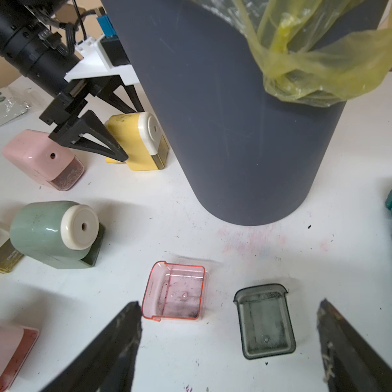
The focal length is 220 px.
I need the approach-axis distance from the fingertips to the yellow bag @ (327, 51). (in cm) 6.1cm
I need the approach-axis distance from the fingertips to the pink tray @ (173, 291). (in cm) 12.5cm
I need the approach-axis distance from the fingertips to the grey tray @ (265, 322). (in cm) 9.1cm
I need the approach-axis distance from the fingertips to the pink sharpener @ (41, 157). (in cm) 24.2cm
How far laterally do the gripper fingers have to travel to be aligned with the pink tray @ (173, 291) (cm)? 6.9cm left
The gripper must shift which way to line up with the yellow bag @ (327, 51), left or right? right
